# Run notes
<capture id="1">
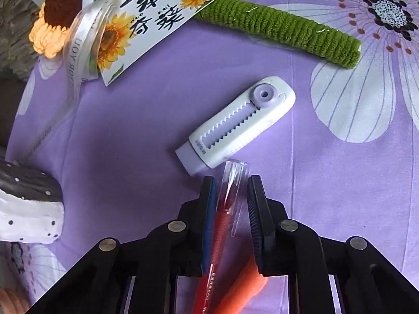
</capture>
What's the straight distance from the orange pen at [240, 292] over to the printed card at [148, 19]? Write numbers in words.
eight inches
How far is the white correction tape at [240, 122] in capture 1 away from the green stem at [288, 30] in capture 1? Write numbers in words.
three inches
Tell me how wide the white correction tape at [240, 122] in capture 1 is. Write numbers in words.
one inch
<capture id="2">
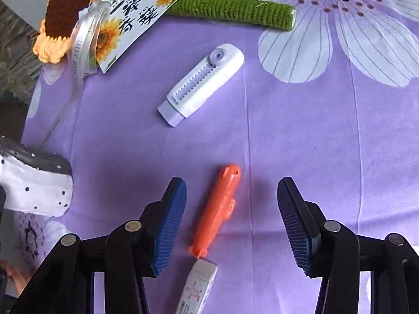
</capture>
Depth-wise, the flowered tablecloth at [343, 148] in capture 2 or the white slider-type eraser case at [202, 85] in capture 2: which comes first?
the flowered tablecloth
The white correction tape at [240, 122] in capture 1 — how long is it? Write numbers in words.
three inches
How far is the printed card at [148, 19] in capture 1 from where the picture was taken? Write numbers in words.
six inches
